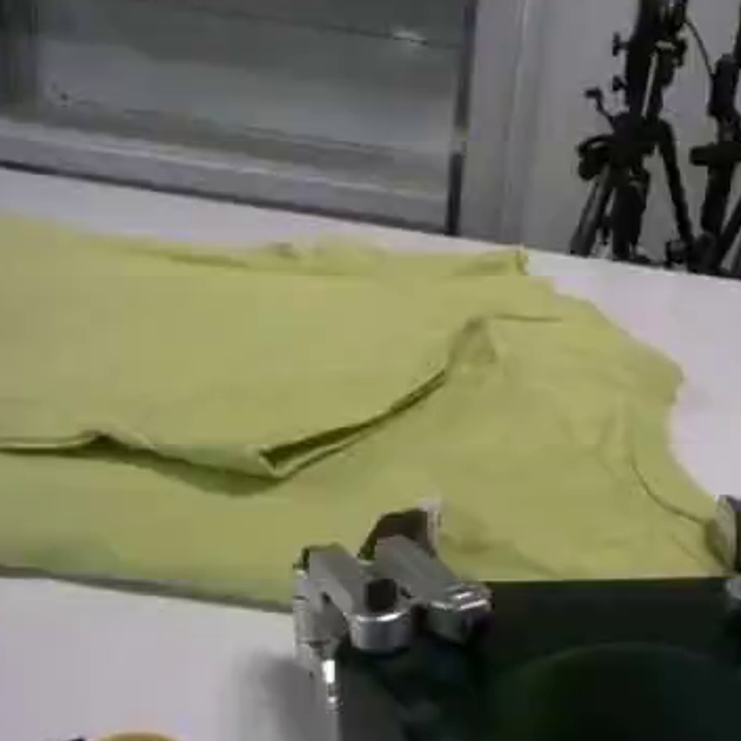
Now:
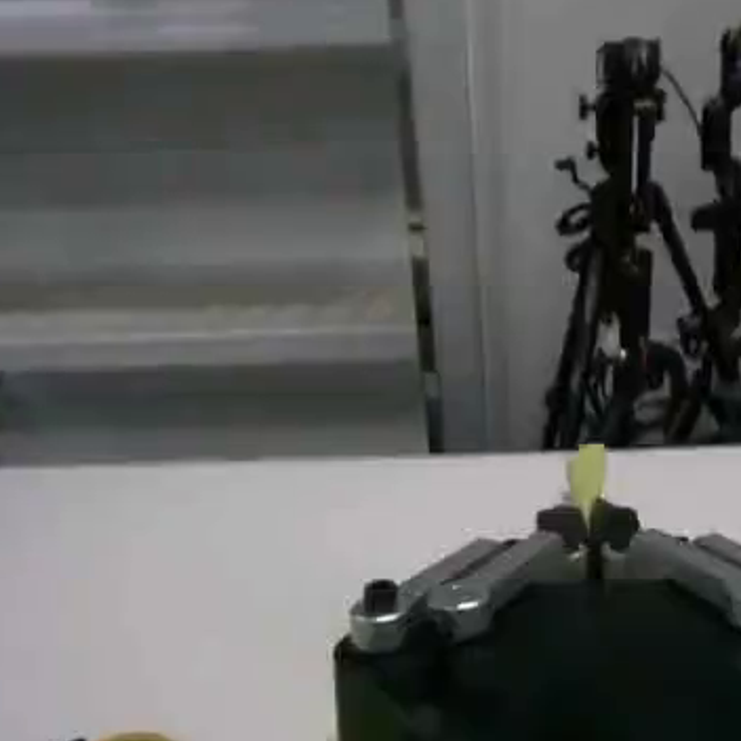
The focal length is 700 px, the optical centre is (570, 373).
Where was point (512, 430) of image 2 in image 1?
hidden
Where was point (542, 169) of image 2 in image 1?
[573, 94]
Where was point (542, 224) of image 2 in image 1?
[565, 144]
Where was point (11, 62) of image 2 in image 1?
out of view
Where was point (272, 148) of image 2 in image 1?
[343, 36]
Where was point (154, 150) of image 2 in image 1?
[240, 18]
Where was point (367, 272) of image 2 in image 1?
[407, 158]
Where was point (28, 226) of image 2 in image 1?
[118, 66]
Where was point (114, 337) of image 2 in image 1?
[192, 162]
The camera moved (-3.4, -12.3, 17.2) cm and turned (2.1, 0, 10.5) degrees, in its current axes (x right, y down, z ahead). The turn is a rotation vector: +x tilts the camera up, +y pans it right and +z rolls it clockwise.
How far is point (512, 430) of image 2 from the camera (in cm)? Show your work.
Match in image 1: hidden, so can't triangulate
Estimated depth ~ 149.5 cm
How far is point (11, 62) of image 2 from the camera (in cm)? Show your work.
Match in image 1: out of view, so can't triangulate
Estimated depth ~ 109.7 cm
